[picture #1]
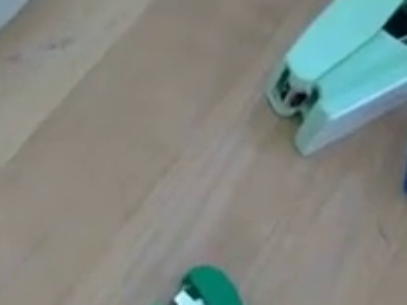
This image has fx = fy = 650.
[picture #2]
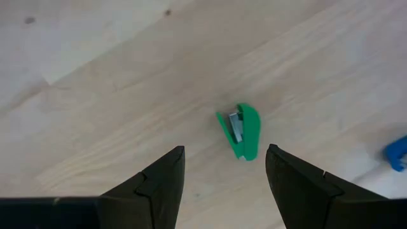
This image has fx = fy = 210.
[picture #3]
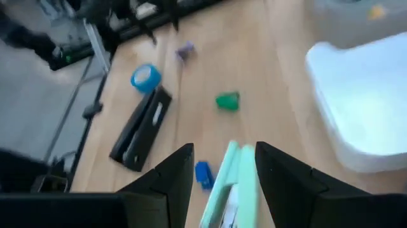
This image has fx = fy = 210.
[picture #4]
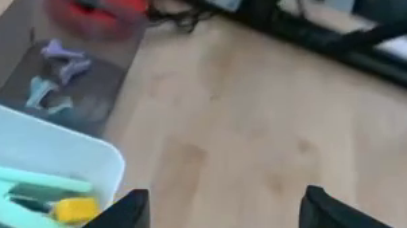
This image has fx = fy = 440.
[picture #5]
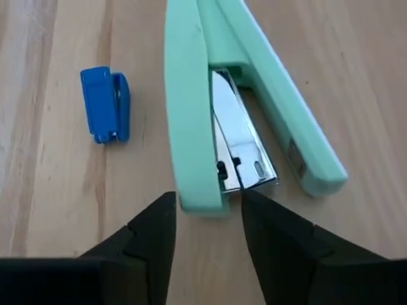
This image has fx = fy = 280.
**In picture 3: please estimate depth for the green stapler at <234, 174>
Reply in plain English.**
Somewhere near 10.0 inches.

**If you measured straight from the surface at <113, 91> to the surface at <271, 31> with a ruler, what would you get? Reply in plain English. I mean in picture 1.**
approx 3.0 inches

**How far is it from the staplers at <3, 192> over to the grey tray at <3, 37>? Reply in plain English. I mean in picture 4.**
~7.0 inches

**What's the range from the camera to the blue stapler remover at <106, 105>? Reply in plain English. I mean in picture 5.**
The camera is 5.5 inches from the blue stapler remover at <106, 105>.

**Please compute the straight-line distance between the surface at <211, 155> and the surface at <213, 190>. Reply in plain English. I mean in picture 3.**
2.7 inches or so.

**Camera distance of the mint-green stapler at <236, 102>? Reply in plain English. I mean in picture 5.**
It's roughly 4.6 inches from the lens.

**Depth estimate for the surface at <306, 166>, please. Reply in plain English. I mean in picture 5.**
I'd estimate 4.2 inches.

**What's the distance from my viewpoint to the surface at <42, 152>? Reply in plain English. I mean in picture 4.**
Close to 14.7 inches.

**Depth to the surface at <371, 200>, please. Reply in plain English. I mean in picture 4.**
It's roughly 20.6 inches from the lens.

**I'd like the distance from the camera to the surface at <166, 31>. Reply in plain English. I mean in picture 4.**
It's roughly 25.0 inches from the lens.

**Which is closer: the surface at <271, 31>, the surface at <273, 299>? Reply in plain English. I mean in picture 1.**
the surface at <273, 299>

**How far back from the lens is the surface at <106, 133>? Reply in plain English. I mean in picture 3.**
Roughly 17.1 inches.

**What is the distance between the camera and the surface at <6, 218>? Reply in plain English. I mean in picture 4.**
13.1 inches.

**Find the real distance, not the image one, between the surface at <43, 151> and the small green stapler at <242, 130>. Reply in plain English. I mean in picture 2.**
Somewhere around 5.6 inches.

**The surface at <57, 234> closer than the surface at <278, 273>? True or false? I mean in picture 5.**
false

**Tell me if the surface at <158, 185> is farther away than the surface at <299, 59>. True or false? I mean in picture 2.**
false

